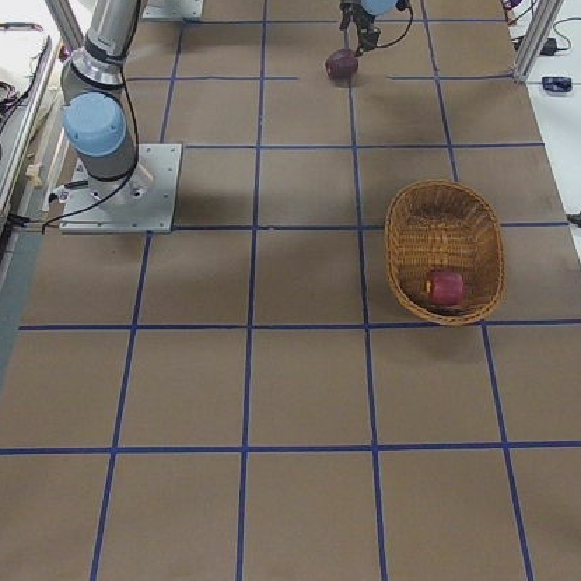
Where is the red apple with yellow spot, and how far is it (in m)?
(444, 289), 1.008 m
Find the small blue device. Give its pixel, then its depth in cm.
(549, 83), 149.4 cm
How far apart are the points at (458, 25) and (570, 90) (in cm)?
37.4
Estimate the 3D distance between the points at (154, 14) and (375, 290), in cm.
108.2
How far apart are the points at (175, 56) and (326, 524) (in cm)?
123.9
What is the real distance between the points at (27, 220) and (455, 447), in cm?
194.0
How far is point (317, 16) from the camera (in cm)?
155.4
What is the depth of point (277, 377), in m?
1.01
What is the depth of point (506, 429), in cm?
95.7
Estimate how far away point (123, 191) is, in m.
1.16
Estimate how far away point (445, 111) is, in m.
1.35
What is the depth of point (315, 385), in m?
1.00
